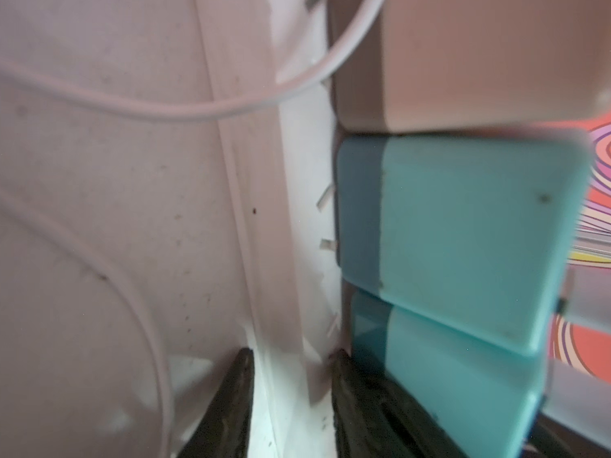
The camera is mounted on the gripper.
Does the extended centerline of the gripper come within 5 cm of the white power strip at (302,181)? no
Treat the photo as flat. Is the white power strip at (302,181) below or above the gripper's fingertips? above
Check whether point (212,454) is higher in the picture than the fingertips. no
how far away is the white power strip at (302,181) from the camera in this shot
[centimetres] 7.1 cm
